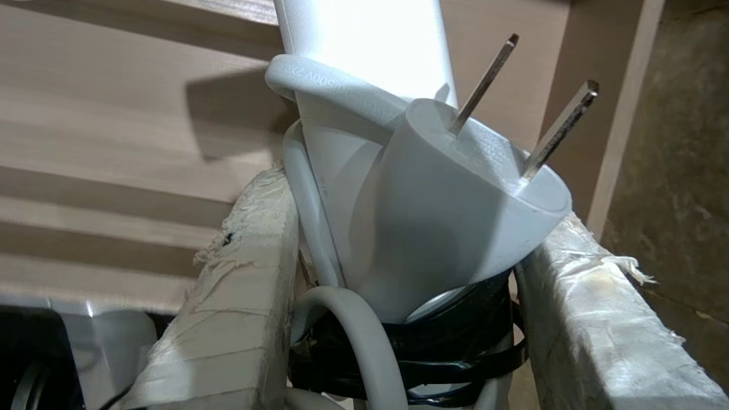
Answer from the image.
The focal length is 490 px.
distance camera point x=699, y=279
Approx. 450 millimeters

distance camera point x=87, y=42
Approx. 445 millimeters

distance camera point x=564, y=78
Approx. 506 millimeters

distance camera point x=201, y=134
Approx. 474 millimeters

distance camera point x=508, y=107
Approx. 531 millimeters

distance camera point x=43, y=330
Approx. 493 millimeters

